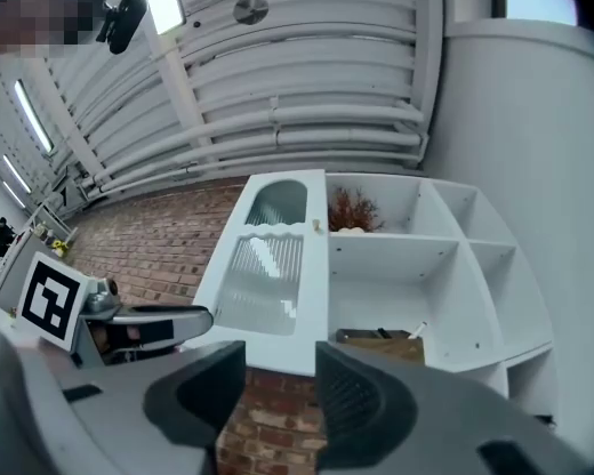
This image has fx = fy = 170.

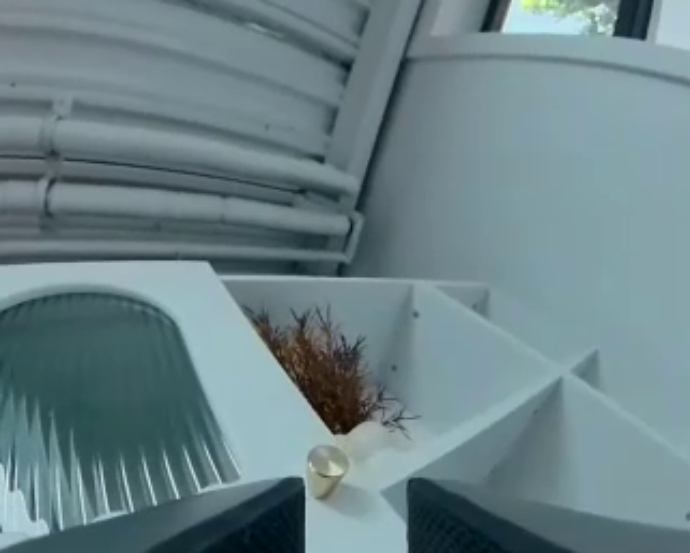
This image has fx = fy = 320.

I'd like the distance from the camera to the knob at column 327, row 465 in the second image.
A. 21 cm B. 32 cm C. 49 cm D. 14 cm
D. 14 cm
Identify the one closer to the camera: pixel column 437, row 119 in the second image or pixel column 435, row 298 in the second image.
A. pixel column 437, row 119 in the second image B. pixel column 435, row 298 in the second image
B. pixel column 435, row 298 in the second image
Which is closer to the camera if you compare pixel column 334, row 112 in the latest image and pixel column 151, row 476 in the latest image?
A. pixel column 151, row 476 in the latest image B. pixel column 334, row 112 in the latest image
A. pixel column 151, row 476 in the latest image
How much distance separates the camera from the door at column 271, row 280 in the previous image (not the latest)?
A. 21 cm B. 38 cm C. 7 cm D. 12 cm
B. 38 cm
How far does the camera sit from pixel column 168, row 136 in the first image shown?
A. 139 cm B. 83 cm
A. 139 cm
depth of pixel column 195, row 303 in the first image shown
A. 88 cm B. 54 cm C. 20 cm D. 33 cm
D. 33 cm
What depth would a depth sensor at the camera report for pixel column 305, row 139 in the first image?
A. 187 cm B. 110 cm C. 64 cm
B. 110 cm
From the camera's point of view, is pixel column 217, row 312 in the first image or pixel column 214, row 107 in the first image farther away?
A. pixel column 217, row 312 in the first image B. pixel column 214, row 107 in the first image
B. pixel column 214, row 107 in the first image
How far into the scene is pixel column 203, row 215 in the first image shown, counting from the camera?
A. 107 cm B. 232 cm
A. 107 cm
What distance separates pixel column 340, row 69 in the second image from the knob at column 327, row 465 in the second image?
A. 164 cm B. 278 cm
A. 164 cm
